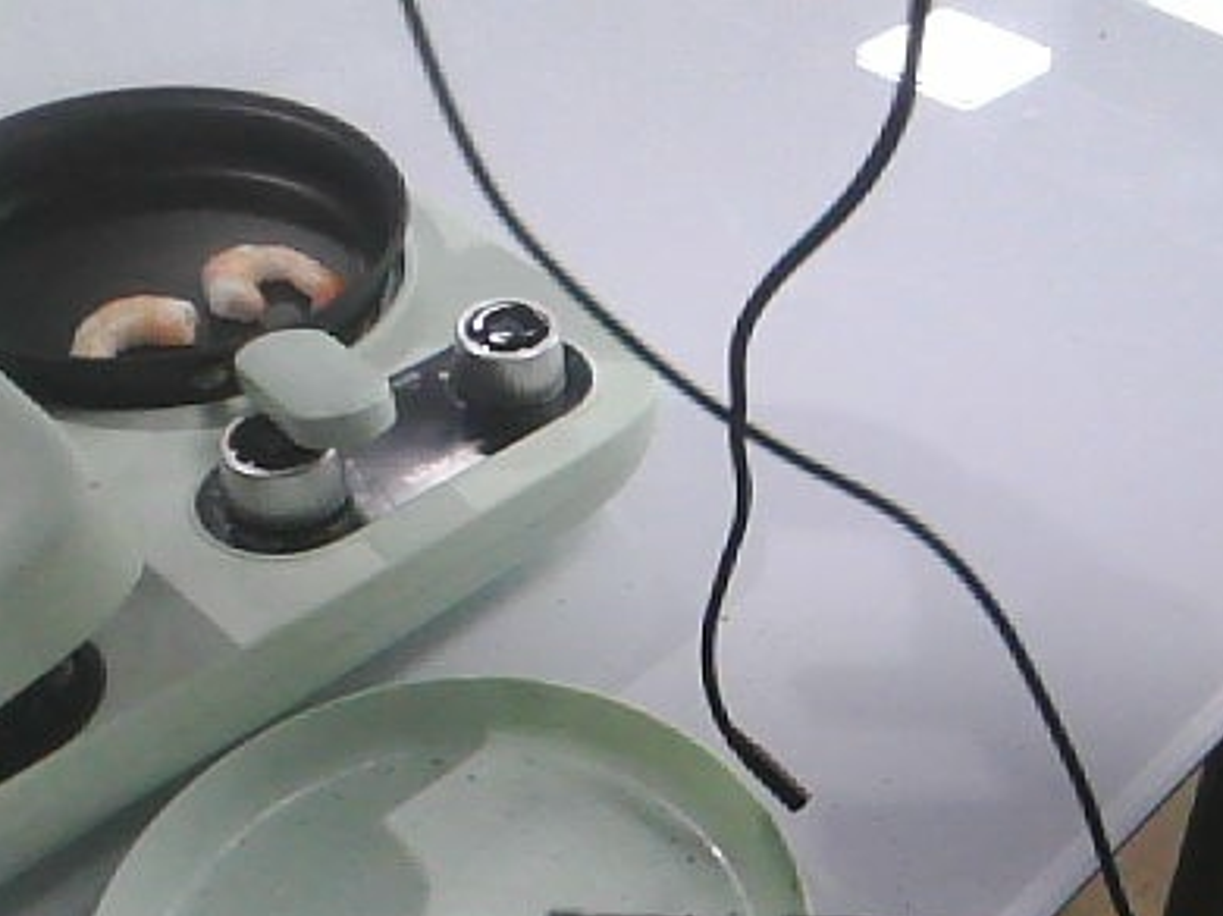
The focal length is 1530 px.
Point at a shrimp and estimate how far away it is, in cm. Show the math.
Pixel: (249, 265)
Endpoints: (202, 283), (343, 283)
Apparent size = 343 − 202 = 141 px
Physical size ≈ 4.6 cm
Distance from the camera = focal length × physical size / apparent size = 1530 × 4.6 / 141 = 49.9 cm
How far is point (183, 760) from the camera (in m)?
0.415
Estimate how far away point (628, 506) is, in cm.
54.4
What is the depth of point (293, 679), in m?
0.431
